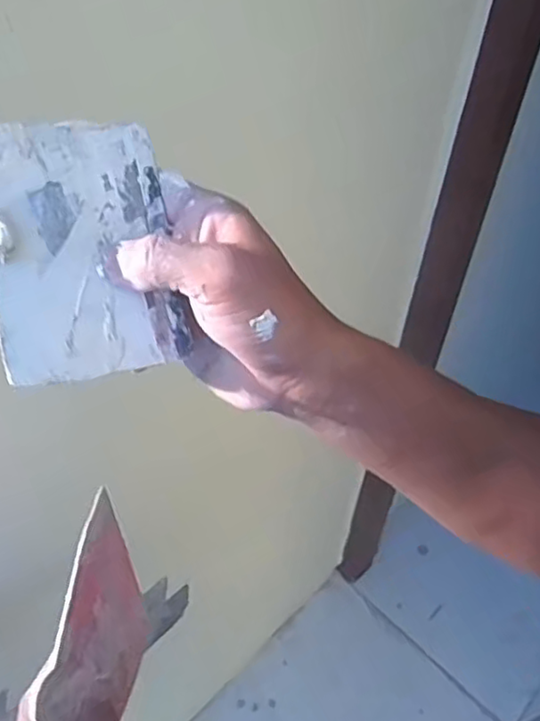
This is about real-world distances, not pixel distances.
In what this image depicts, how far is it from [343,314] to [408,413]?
2.654ft

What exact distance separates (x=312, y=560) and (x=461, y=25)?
1.238 m

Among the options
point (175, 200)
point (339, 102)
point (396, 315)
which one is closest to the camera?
point (175, 200)

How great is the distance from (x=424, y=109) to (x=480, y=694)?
4.230 feet

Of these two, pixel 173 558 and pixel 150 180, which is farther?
pixel 173 558

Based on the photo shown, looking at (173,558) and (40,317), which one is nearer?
(40,317)

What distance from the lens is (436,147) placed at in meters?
0.938

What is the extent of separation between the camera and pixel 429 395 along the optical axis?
343mm

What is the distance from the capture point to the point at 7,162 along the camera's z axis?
284mm

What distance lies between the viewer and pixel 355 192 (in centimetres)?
101.2

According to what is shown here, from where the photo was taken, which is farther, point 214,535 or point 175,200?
point 214,535

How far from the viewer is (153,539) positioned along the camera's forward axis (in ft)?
4.889

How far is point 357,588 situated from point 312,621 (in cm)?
14.2

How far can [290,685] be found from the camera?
1515 millimetres

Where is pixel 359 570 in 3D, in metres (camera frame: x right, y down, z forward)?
(0.224, 0.519, 1.681)

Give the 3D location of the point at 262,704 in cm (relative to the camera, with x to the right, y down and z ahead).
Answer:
(-1.5, 73.4, 148.2)

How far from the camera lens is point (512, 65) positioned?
853 mm

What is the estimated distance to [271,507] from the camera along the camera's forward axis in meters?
1.598

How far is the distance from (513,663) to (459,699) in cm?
14.7

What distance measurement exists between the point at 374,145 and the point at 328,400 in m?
0.740

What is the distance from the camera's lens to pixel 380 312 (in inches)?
44.02

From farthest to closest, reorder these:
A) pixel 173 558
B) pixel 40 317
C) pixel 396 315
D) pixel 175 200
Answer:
pixel 173 558 → pixel 396 315 → pixel 175 200 → pixel 40 317

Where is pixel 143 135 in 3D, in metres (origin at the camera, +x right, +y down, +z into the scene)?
(-0.062, -0.110, 0.313)
